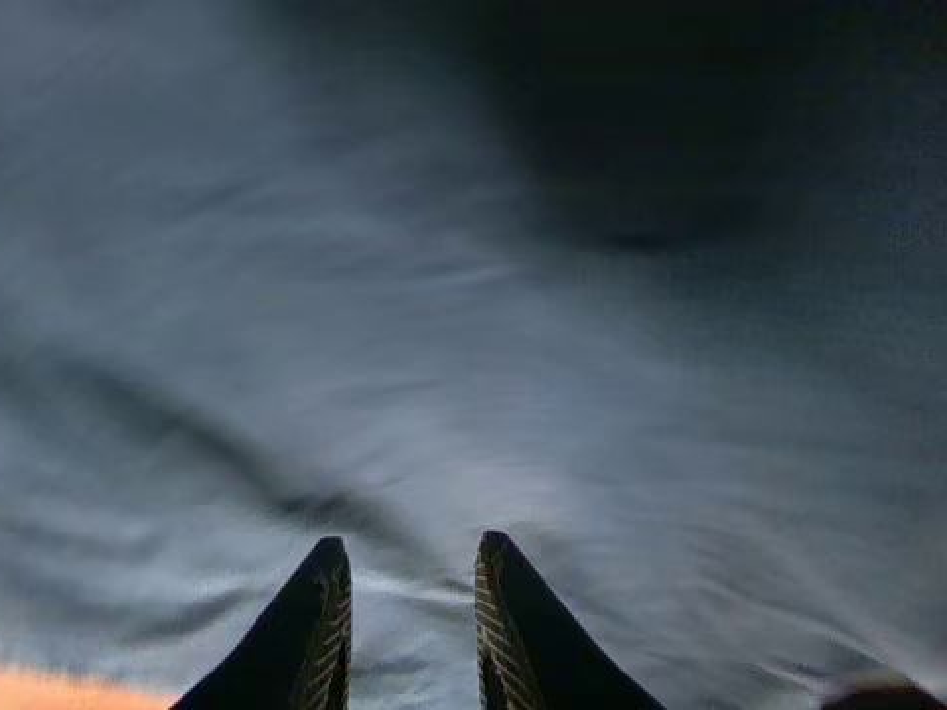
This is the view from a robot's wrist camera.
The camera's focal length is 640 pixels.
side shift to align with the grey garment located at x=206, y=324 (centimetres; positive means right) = -4.8
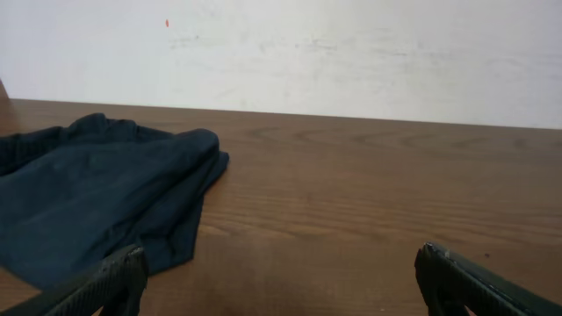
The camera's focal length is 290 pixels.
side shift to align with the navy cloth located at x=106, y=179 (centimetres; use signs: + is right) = -18.7
